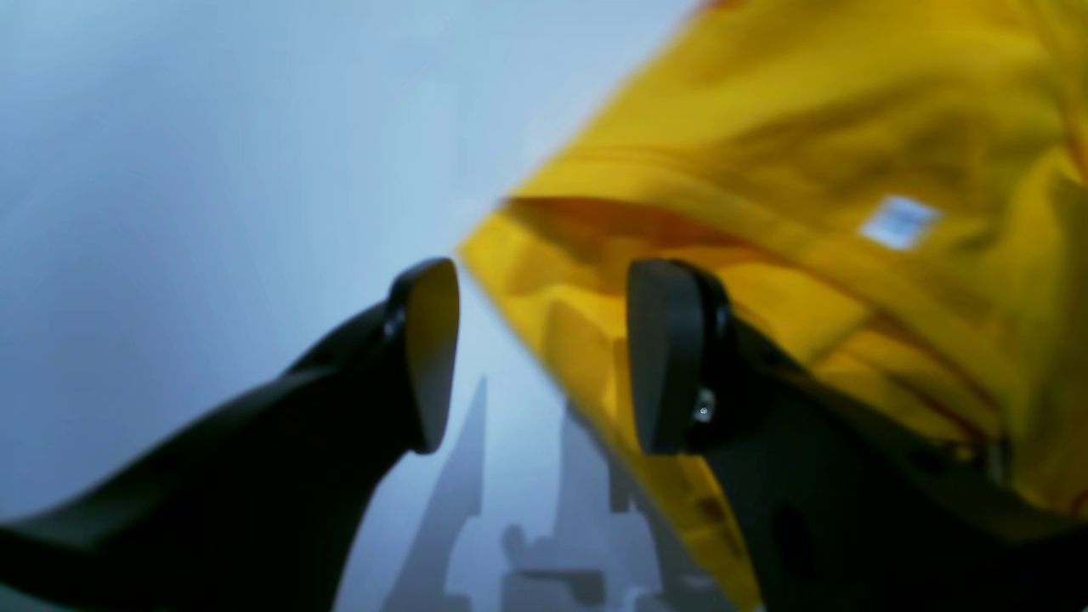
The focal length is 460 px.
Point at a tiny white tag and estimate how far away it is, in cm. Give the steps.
Pixel: (904, 218)
Edge pixels: (880, 206), (919, 238)
Size in pixels = √((919 - 880)² + (238 - 206)²) = 50 px
Actual size ≈ 1.4 cm
Depth = focal length × actual size / size in pixels = 460 × 1.4 / 50 = 12.9 cm
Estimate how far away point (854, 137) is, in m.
0.143
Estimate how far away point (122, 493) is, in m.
0.049
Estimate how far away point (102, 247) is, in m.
0.225
